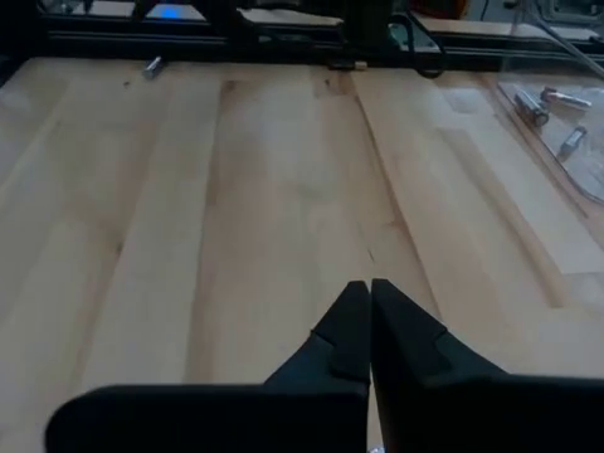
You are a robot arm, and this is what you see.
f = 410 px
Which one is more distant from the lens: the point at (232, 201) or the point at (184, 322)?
the point at (232, 201)
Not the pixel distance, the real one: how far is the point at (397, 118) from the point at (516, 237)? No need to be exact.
approx. 16 centimeters
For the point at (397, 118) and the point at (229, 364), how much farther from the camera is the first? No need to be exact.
approx. 18 centimeters
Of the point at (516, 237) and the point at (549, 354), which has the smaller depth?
the point at (549, 354)
